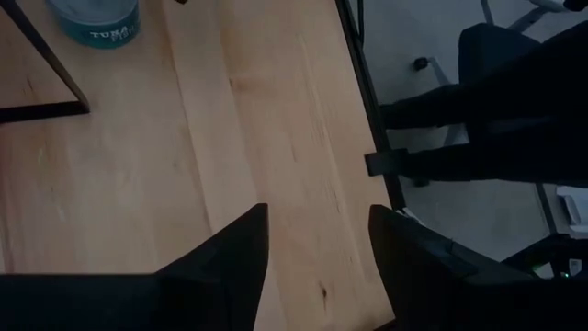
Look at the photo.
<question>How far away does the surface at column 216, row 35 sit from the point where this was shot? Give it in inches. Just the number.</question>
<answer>11.4</answer>
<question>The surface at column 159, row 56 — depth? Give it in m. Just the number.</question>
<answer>0.266</answer>
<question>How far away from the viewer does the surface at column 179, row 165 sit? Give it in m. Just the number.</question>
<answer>0.257</answer>
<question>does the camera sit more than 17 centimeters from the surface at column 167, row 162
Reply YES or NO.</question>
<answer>YES</answer>
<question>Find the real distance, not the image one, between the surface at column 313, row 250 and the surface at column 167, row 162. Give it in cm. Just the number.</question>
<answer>15.8</answer>
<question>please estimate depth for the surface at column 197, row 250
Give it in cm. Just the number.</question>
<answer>6.9</answer>
